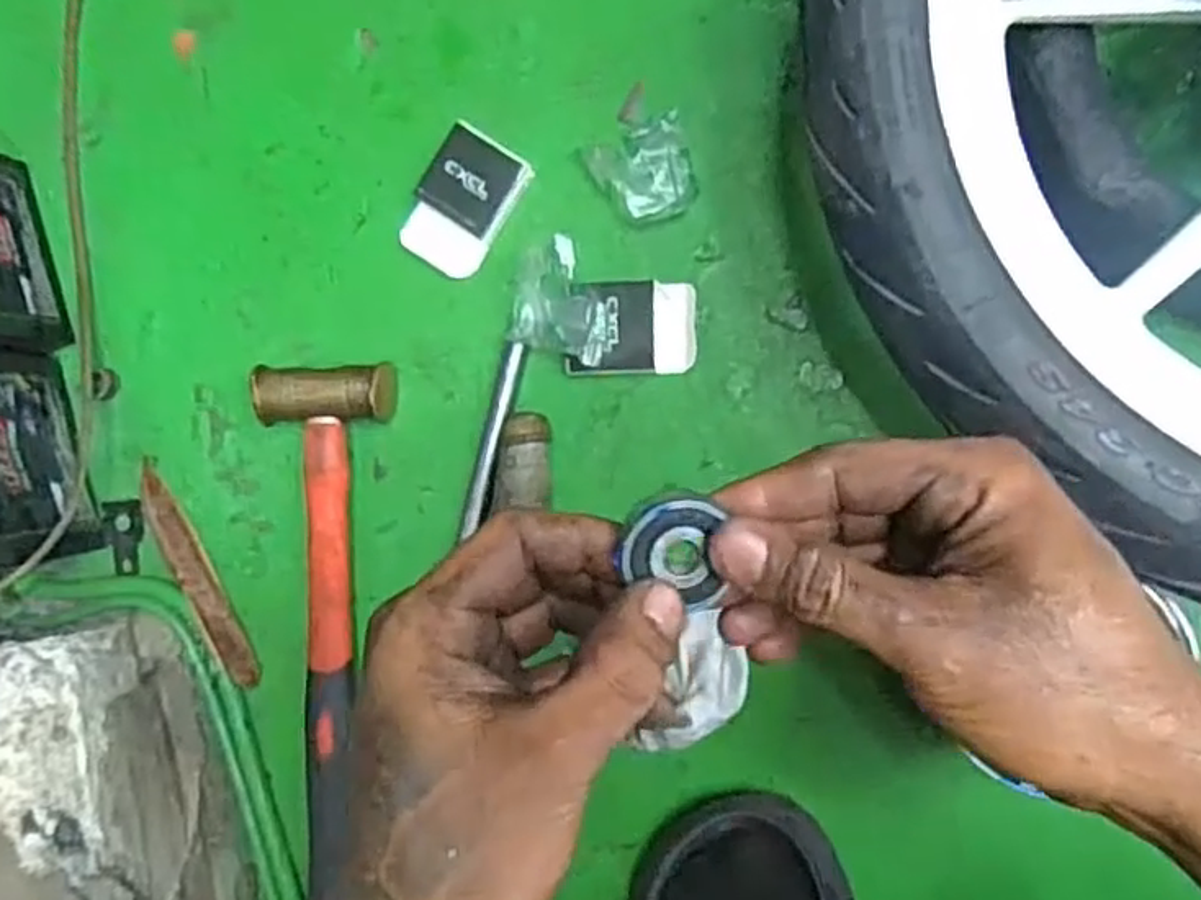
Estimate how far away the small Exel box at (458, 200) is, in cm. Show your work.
Opposite edges: (496, 142), (427, 264)
True size ≈ 7.5 cm
Size in pixels = √((496 − 427)² + (264 − 142)²) = 140 px
Focal length ≈ 960 px
Depth = focal length × true size ÷ size in pixels = 960 × 7.5 ÷ 140 = 51.4 cm
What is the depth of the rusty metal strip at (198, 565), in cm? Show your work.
Opposite edges: (142, 469), (250, 689)
True size ≈ 13.8 cm
Size in pixels = √((250 − 142)² + (689 − 469)²) = 245 px
Depth = focal length × true size ÷ size in pixels = 960 × 13.8 ÷ 245 = 54.1 cm
